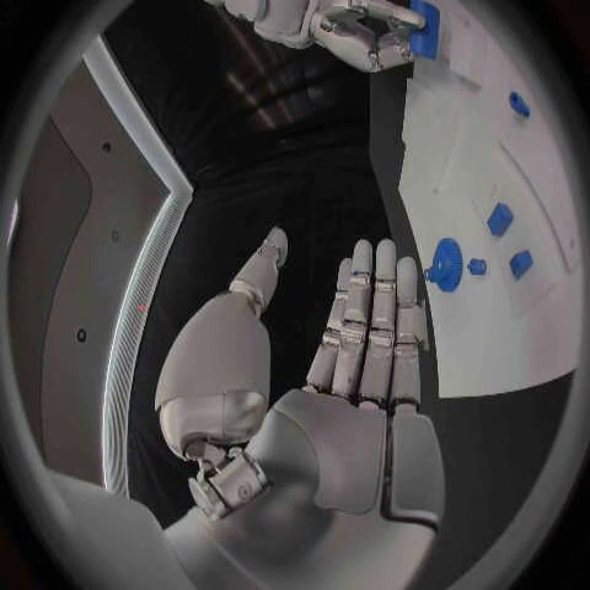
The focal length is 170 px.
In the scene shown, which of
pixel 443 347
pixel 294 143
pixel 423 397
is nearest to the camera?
pixel 443 347

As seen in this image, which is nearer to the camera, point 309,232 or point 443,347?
point 443,347

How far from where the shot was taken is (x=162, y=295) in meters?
1.131

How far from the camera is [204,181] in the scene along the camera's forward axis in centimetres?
137.2

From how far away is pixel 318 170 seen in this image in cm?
98.3

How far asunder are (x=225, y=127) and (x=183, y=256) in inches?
35.07

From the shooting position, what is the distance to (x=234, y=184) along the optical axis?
121.1 centimetres

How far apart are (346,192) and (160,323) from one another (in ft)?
5.025

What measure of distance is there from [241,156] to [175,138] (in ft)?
2.267

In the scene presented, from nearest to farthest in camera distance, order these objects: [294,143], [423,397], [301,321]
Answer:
[423,397] < [301,321] < [294,143]

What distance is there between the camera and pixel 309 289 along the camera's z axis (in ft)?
2.575

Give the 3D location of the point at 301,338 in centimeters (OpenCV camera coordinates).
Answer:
(2.1, 15.2, 73.7)

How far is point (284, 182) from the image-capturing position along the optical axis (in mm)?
1037

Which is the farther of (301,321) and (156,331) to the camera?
(156,331)

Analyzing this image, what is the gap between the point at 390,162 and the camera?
0.363m

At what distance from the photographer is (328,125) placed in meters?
0.908

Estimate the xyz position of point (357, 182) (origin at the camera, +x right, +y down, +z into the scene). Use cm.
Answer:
(36.0, -54.6, 87.6)

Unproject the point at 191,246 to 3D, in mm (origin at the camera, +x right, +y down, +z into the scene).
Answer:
(-852, -322, 1165)

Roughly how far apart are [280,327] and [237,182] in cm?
105.0

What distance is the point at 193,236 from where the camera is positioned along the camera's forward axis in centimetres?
119.2

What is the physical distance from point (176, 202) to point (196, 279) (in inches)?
32.13

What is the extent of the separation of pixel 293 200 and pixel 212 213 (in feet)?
2.328

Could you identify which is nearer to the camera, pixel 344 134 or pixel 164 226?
pixel 344 134
